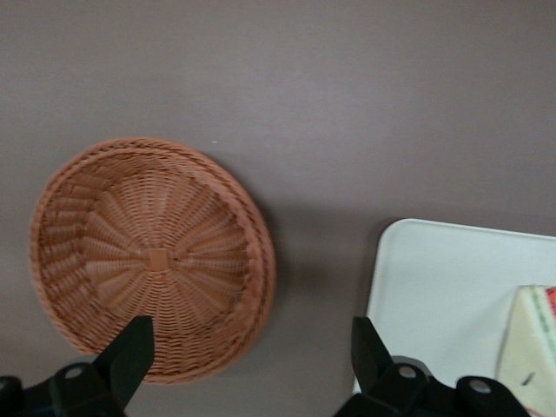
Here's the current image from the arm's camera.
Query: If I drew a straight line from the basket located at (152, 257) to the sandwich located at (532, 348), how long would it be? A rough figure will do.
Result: 47 cm
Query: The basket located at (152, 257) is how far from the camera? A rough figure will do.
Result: 42 cm
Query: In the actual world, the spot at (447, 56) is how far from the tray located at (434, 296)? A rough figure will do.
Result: 28 cm
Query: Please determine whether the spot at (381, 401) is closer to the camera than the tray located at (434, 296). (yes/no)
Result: Yes
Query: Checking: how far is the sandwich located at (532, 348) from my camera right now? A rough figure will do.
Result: 39 cm
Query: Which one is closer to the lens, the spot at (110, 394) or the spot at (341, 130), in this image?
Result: The spot at (110, 394)
